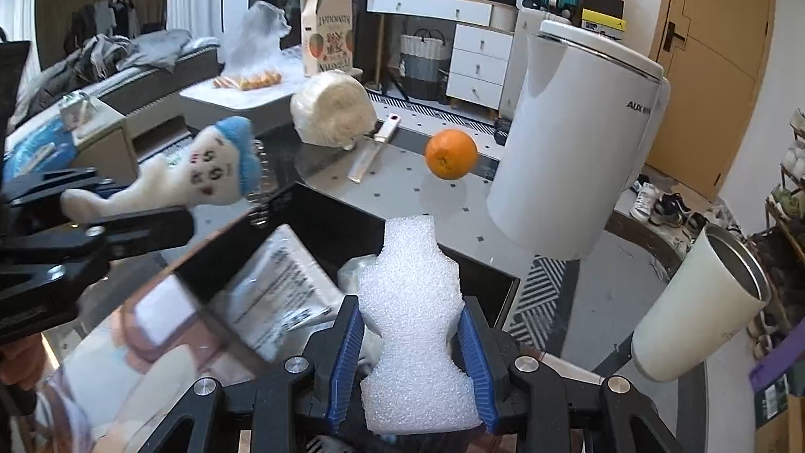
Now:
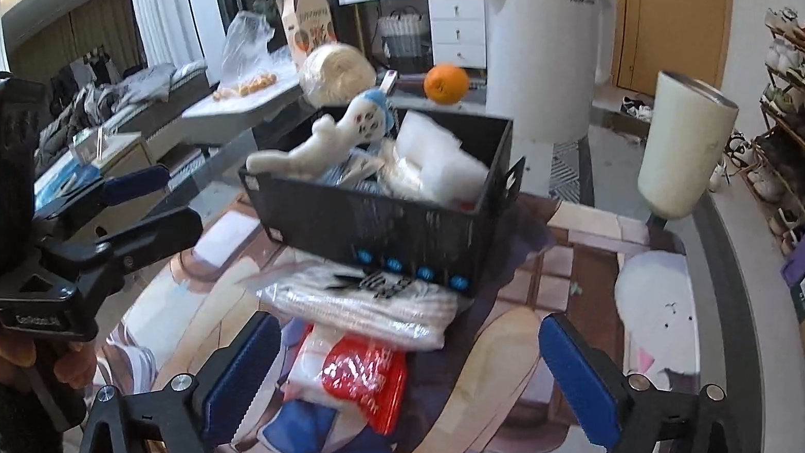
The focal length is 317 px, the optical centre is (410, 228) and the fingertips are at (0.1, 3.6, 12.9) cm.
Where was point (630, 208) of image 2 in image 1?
[605, 349]
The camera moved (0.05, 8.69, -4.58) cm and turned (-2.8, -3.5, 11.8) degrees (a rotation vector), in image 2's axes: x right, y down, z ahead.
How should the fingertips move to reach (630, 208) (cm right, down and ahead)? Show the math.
In image 1: (605, 349)
Lens distortion: too large to triangulate
Depth by eye ≈ 24.8 cm
Right of the camera ≈ 21.0 cm
Down from the camera ≈ -1.9 cm
From the fingertips = (right, down, depth) − fingertips = (21.0, -1.9, 24.8) − (0.1, 3.6, 12.9) = (20.9, -5.5, 11.9) cm
Is that point where the fingertips would close? no
